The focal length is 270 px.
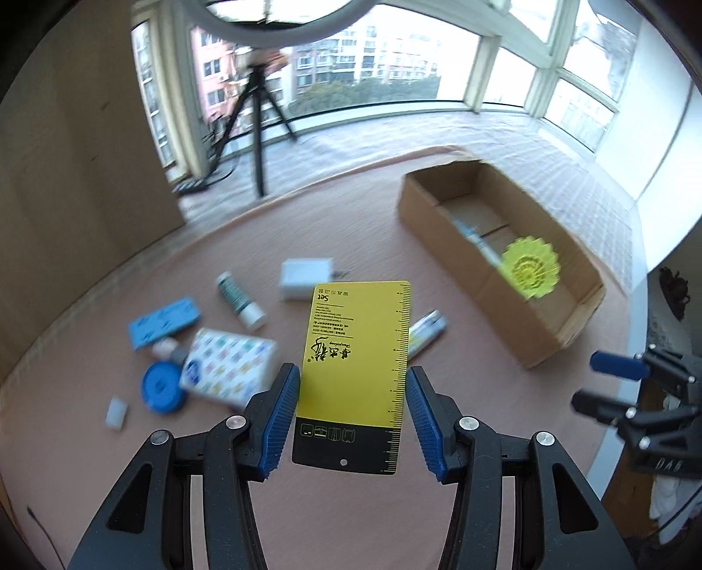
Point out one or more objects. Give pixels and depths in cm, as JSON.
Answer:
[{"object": "blue flat pack", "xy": [163, 322], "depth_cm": 23.1}, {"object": "blue round lid", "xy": [161, 387], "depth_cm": 19.9}]

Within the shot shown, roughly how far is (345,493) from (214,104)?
0.549m

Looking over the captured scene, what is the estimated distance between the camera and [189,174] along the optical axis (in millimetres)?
404

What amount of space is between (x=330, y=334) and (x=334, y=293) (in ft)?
0.075

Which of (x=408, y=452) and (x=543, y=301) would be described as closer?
(x=408, y=452)

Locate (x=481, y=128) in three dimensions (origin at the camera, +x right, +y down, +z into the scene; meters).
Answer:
(0.418, -0.542, 0.683)

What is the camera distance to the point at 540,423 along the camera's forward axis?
0.697 ft

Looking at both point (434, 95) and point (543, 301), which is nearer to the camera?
point (543, 301)

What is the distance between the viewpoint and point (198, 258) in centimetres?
29.8

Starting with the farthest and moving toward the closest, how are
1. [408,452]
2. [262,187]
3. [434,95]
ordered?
[434,95]
[262,187]
[408,452]

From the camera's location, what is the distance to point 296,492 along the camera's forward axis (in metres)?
0.176

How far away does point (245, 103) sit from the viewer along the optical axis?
0.325m

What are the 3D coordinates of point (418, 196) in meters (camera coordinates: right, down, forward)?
(0.080, -0.120, 0.302)

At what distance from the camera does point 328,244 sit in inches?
12.66

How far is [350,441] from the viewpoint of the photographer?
10.9 cm

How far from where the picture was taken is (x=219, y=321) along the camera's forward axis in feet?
0.842

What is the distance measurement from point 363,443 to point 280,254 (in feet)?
0.818

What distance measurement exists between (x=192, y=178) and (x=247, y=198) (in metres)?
0.153
